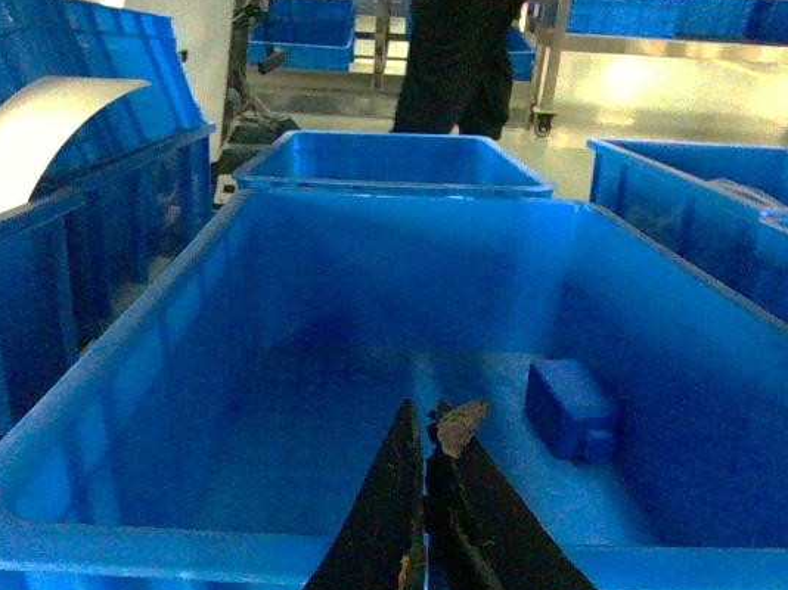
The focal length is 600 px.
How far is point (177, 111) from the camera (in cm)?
81.1
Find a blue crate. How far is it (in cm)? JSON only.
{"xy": [399, 165], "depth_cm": 95.4}
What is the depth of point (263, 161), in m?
0.681
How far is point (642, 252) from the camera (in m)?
0.416
